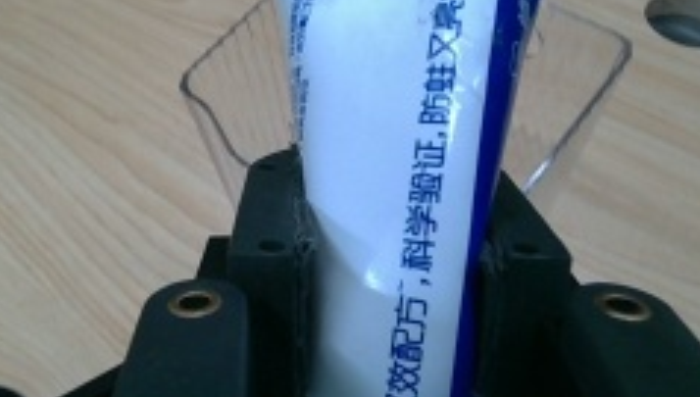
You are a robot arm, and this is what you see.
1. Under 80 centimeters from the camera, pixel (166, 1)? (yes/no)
yes
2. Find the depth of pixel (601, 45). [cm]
Around 19.1 centimeters.
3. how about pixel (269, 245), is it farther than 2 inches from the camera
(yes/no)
yes
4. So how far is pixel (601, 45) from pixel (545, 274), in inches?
Around 5.3 inches.
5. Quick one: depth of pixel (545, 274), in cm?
7.8 centimeters, roughly.
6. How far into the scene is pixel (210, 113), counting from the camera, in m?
Depth: 0.199 meters.
